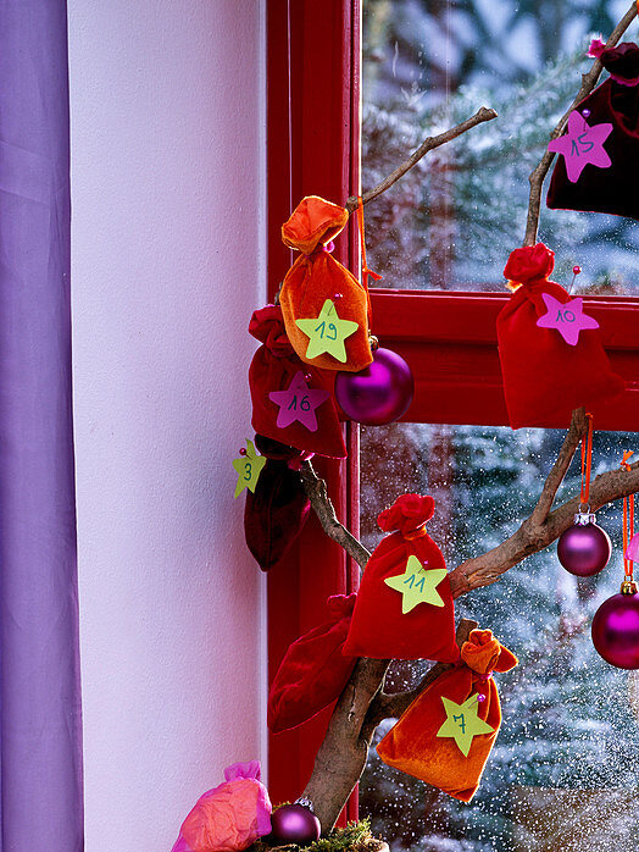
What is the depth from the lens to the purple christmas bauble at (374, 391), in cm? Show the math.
Edges: (335, 386), (414, 386)
Actual size parallel to the image plane ~ 6.0 cm
Size in pixels = 414 - 335 = 79 px
Focal length ~ 3970 px
Distance = focal length * actual size / size in pixels = 3970 * 6.0 / 79 = 301.5 cm
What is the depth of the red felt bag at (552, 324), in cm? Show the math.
Edges: (516, 248), (587, 409)
Actual size parallel to the image plane ~ 13.2 cm
Size in pixels = sqrt((587 - 516)**2 + (409 - 248)**2) = 176 px
Distance = focal length * actual size / size in pixels = 3970 * 13.2 / 176 = 297.8 cm
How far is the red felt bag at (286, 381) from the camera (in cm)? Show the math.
Edges: (277, 305), (304, 452)
Actual size parallel to the image plane ~ 11.6 cm
Size in pixels = sqrt((304 - 277)**2 + (452 - 305)**2) = 149 px
Distance = focal length * actual size / size in pixels = 3970 * 11.6 / 149 = 309.1 cm
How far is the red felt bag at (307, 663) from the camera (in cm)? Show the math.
Edges: (352, 593), (284, 731)
Actual size parallel to the image plane ~ 11.9 cm
Size in pixels = sqrt((352 - 284)**2 + (731 - 593)**2) = 154 px
Distance = focal length * actual size / size in pixels = 3970 * 11.9 / 154 = 306.8 cm
